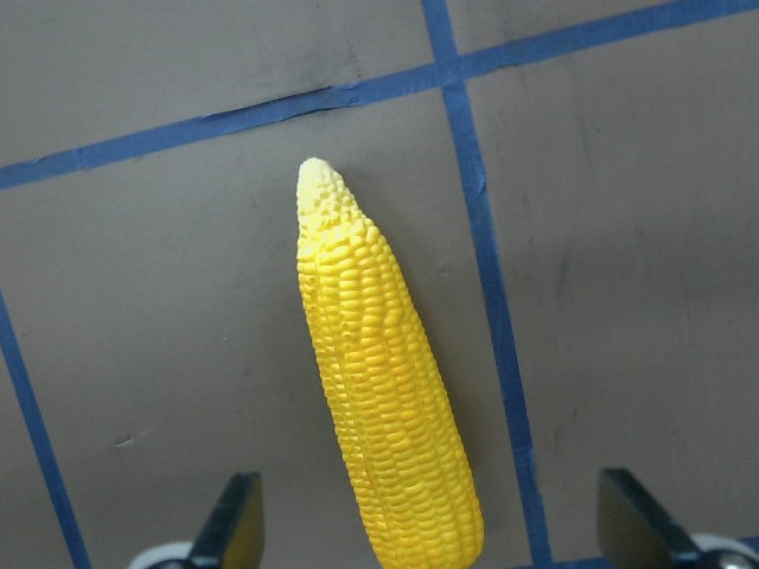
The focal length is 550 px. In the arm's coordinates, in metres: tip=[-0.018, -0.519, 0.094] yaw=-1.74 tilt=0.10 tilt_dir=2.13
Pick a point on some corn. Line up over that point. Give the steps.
Corn: at (404, 456)
Where the gripper would land: (425, 407)
Error right in the picture: about -0.009 m
Error up in the picture: about -0.019 m
Picture right, in the arm's axes = (cos(yaw), sin(yaw)) = (cos(-1.74), sin(-1.74)) = (-0.168, -0.986)
Picture up, in the arm's axes = (-sin(yaw), cos(yaw)) = (0.986, -0.168)
Move = error right * picture right + error up * picture up = -0.009 * (-0.168, -0.986) + (-0.019) * (0.986, -0.168) = (-0.017, 0.012) m
Target = tip + move = (-0.018, -0.519) + (-0.017, 0.012) = (-0.035, -0.507) m
Length of the move = sqrt((-0.017)^2 + 0.012^2) = 0.021 m
Lined up before the move (within 0.02 m)? 0.021 >= 0.02, so no
